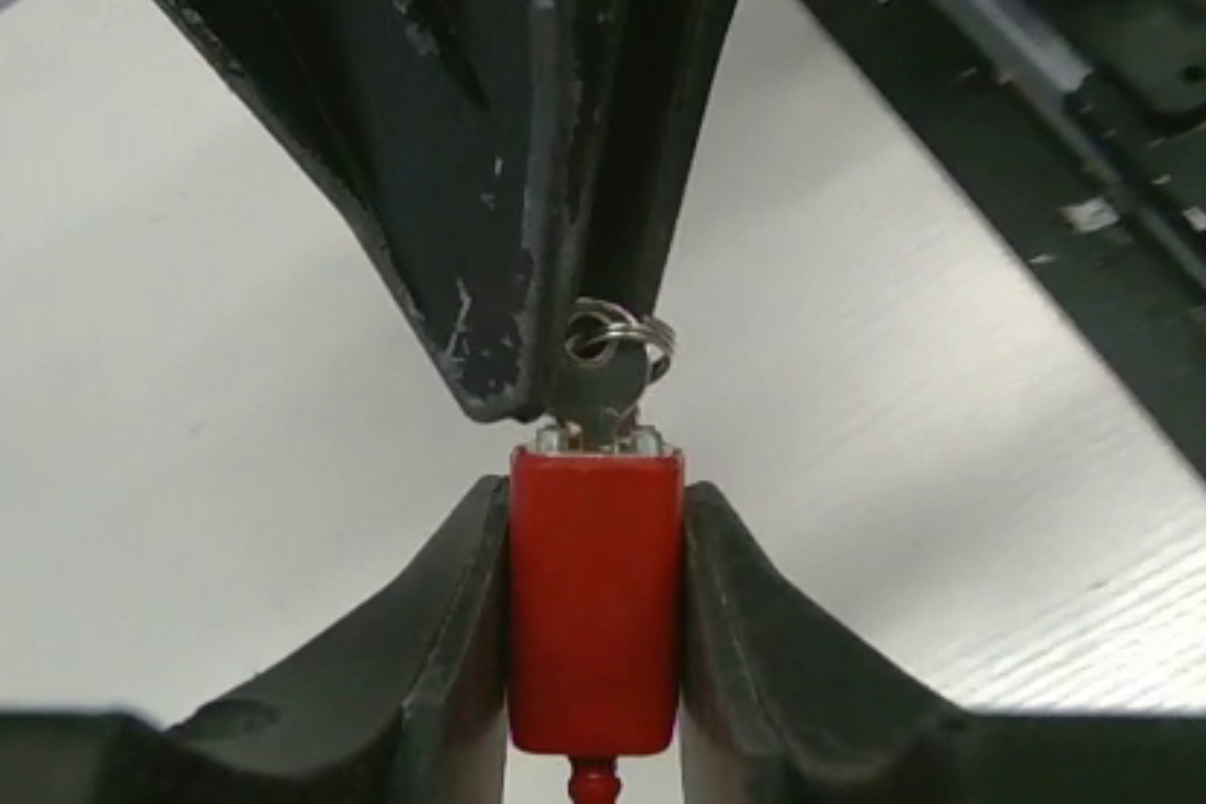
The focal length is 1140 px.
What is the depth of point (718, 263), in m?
0.349
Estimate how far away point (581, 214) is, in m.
0.113
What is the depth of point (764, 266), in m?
0.344
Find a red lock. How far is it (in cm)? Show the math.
Position in the image: (598, 519)
Endpoints: (597, 455), (597, 758)
Size in pixels = 758 - 455 = 303 px
Real size ≈ 3.0 cm
Distance = focal length * real size / size in pixels = 1140 * 3.0 / 303 = 11.3 cm
